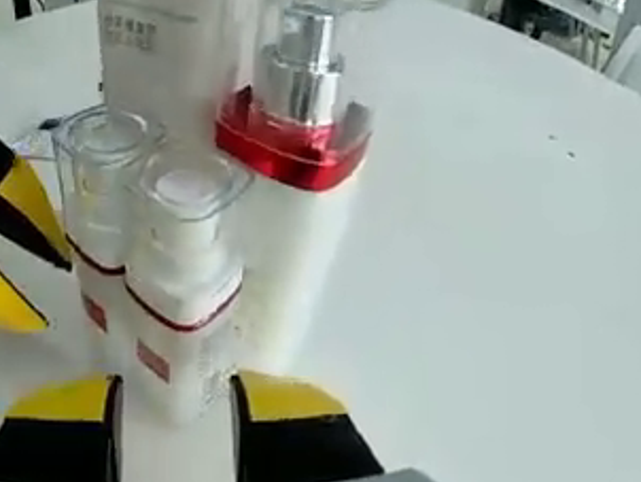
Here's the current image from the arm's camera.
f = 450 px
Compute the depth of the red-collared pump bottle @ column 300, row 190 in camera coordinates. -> 4.4 inches
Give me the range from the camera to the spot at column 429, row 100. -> 18.4 inches
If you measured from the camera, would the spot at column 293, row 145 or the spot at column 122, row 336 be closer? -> The spot at column 293, row 145
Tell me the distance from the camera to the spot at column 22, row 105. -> 12.5 inches
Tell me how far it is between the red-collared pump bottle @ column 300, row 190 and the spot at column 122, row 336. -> 3.3 inches
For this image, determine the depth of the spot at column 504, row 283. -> 11.1 inches
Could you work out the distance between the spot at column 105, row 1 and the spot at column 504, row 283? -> 10.8 inches
